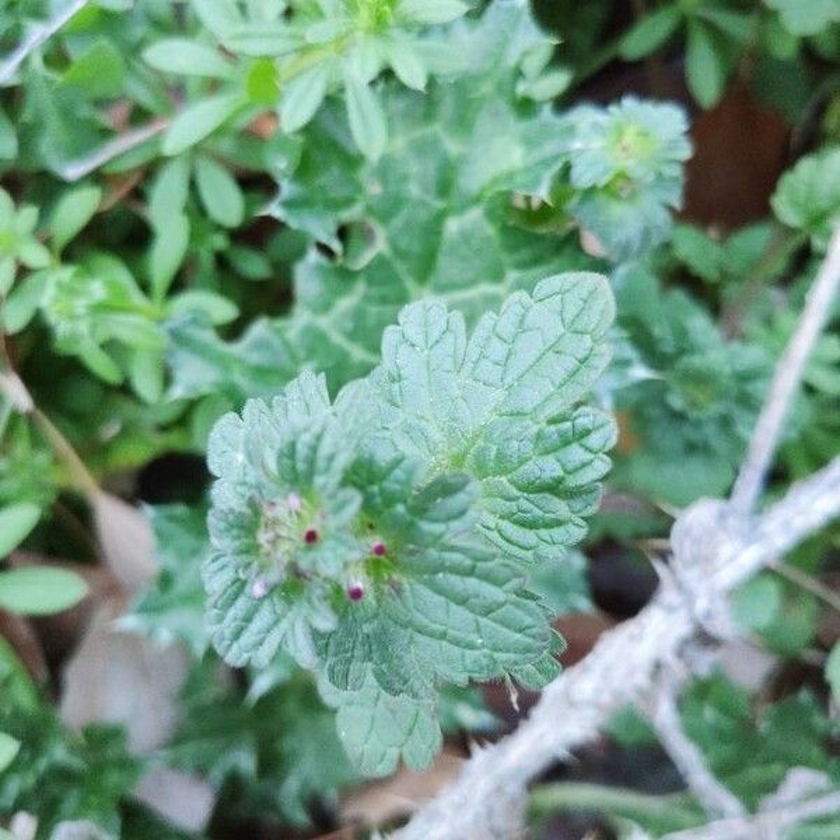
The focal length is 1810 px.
Q: Give your best guess for how wide the rosette of leaves at pixel <415, 513> is. Answer in inches. Reply in plain English.
A: 1.6 inches, roughly.
Q: Please estimate the real-world length of the narrow green leaf at pixel <188, 59>, taking its longest visible dimension. Answer in inches. Reply in plain English.
A: Around 0.5 inches, longest side.
Q: What depth does the camera see the green leaf at pixel <508, 406> at, in inches? Reply in plain English.
A: Roughly 7.6 inches from the viewpoint.
Q: What's the actual width across the green leaf at pixel <508, 406>, in inches? Reply in plain English.
A: 1.0 inches or so.
Q: Could you check which is nearer to the camera, the narrow green leaf at pixel <188, 59> or the rosette of leaves at pixel <415, 513>? Reply in plain English.
A: The rosette of leaves.
Q: the depth at the stem at pixel <613, 804>, in inches? Reply in plain English.
A: The camera is 9.9 inches from the stem at pixel <613, 804>.
